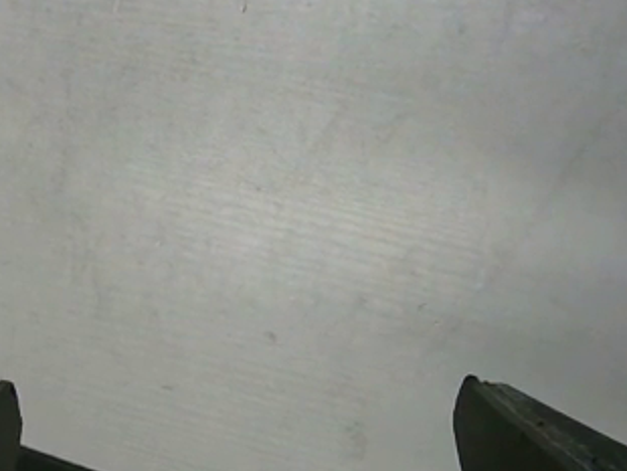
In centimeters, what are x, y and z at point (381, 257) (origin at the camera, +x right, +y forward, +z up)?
(2.5, 31.0, -0.9)

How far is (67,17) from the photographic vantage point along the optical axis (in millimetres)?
322

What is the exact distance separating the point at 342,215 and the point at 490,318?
0.068 metres

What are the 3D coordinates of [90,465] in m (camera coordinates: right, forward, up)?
(-0.108, 0.373, -0.112)

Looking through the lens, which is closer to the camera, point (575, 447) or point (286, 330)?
point (575, 447)

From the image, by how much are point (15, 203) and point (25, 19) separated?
0.263ft

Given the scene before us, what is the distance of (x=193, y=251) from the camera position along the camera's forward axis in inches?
13.05

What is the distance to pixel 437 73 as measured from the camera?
29.0cm

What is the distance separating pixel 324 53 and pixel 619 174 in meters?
0.111

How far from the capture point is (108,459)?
0.369 meters

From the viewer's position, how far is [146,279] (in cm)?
34.1

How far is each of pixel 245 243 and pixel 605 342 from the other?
0.140 metres

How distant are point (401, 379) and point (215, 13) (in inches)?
6.29

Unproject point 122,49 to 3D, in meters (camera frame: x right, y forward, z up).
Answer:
(-0.077, 0.319, 0.075)

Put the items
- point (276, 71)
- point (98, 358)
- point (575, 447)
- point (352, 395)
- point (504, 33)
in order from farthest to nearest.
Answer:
1. point (98, 358)
2. point (352, 395)
3. point (276, 71)
4. point (504, 33)
5. point (575, 447)

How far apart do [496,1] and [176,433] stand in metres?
0.222

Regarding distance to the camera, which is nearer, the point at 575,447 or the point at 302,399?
the point at 575,447

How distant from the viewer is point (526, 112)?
11.22 inches

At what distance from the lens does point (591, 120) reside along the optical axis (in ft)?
0.919

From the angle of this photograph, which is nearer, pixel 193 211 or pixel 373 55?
pixel 373 55

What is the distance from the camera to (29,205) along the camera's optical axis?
348 millimetres

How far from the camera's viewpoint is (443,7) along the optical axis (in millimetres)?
284

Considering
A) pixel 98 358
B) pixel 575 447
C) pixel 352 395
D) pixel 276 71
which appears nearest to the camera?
pixel 575 447
